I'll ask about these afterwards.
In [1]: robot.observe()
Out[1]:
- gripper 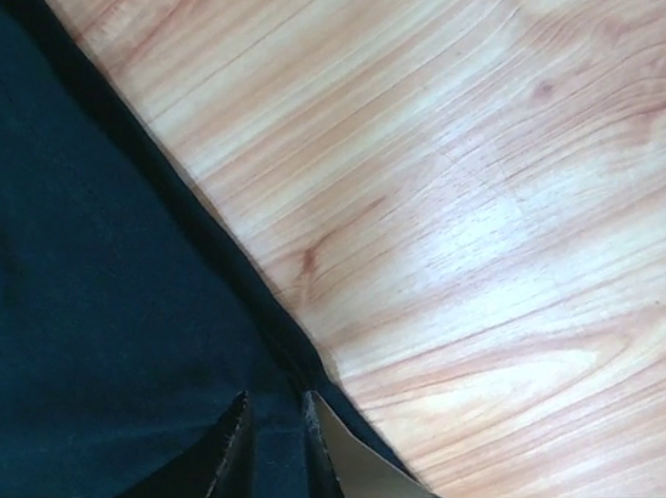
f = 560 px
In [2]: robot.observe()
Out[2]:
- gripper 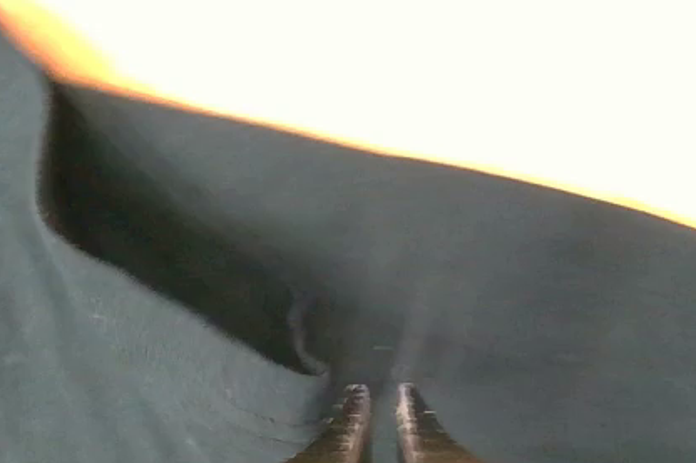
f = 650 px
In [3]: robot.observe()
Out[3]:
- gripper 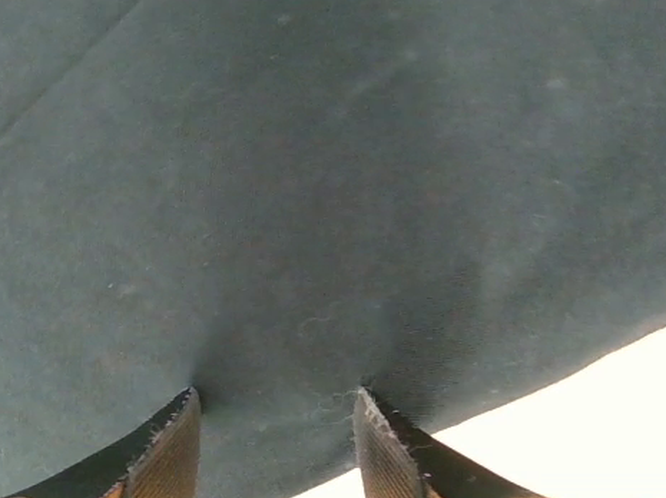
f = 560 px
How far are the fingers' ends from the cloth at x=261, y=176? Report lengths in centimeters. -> About 6.0 cm.
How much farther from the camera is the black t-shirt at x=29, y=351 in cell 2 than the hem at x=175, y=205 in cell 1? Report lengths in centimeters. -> 5.4 cm.
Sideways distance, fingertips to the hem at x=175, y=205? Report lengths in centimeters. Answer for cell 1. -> Left 2.6 cm.
